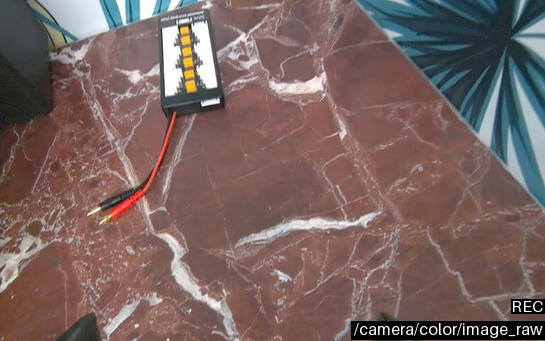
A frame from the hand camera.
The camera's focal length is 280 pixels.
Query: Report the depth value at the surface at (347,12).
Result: 14.9 inches
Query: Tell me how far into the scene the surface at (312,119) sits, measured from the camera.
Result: 11.9 inches
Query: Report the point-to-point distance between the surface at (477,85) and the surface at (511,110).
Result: 1.6 inches
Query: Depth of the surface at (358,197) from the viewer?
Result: 10.5 inches
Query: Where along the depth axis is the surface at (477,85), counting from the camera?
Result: 13.5 inches
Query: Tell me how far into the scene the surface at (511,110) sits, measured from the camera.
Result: 12.6 inches
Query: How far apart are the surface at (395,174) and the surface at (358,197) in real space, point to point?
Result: 1.7 inches
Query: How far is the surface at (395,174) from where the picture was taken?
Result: 11.0 inches
